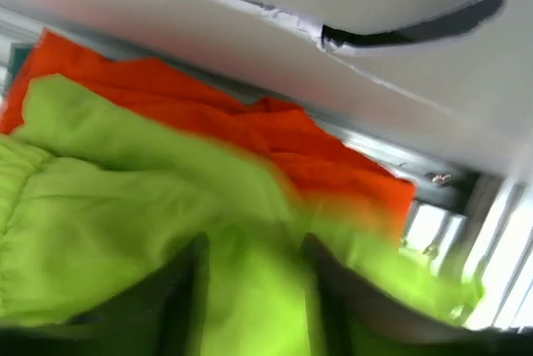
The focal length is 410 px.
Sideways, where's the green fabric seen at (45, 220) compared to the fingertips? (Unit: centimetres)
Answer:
left 9.9 cm
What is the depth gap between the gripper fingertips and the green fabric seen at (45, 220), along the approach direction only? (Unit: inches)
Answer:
~1.5 in
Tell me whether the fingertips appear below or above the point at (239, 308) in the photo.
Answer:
above
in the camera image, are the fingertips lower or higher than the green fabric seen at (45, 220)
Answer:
lower
